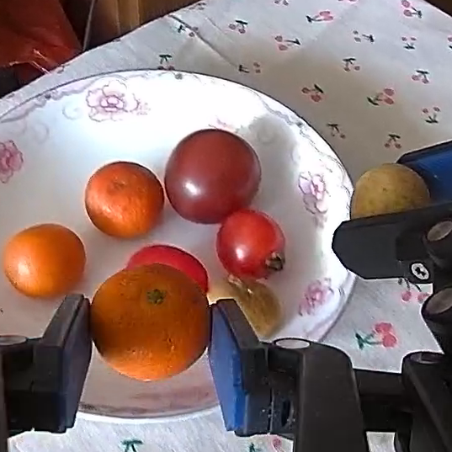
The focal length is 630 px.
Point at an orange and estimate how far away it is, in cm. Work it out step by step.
Pixel: (147, 316)
Endpoints: (143, 265), (157, 379)
Apparent size = √((157 - 143)² + (379 - 265)²) = 115 px
Real size ≈ 2.8 cm
Distance from the camera = focal length × real size / apparent size = 630 × 2.8 / 115 = 15.3 cm
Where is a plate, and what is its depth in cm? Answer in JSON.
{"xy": [26, 172], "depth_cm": 30.2}
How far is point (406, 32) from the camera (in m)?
0.38
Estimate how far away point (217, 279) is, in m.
0.26
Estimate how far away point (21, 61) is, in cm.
40.7
